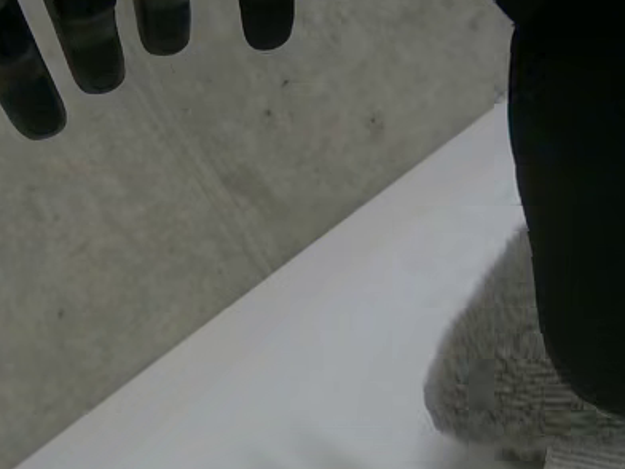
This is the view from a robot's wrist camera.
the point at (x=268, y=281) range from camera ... 692 mm.
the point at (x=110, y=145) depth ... 639 mm.
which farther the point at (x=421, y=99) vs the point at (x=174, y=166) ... The point at (x=421, y=99).
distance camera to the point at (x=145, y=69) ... 654 mm.
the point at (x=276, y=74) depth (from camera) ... 718 mm.
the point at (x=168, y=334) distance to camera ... 662 mm.
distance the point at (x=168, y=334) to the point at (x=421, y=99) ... 423 mm.
